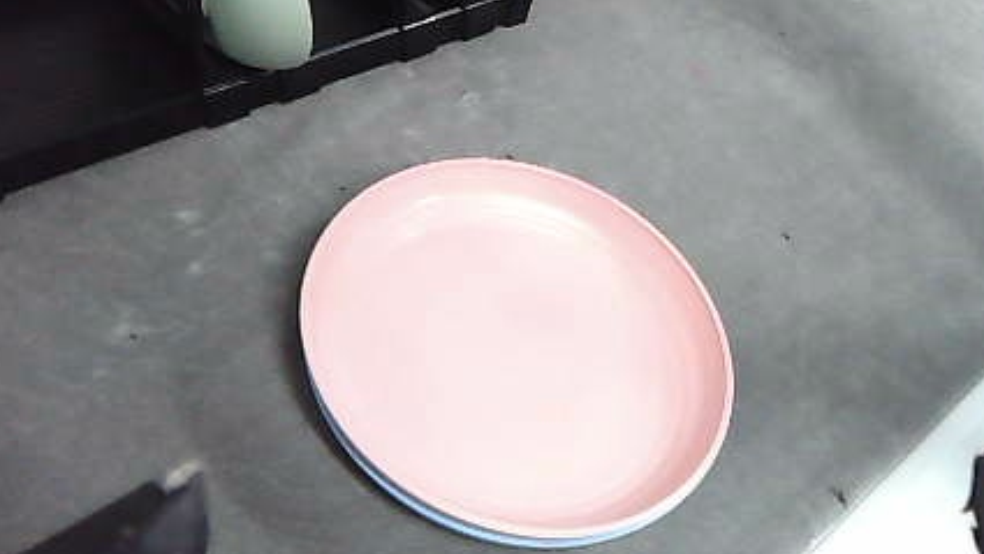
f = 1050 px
The real width of the pink plate is roughly 20.0 centimeters.
The distance separating the pink plate at (x=519, y=344) and the rack at (x=19, y=100) is roughly 26.4 centimeters.
The z-distance from the camera to the pink plate is 49.7 centimeters.
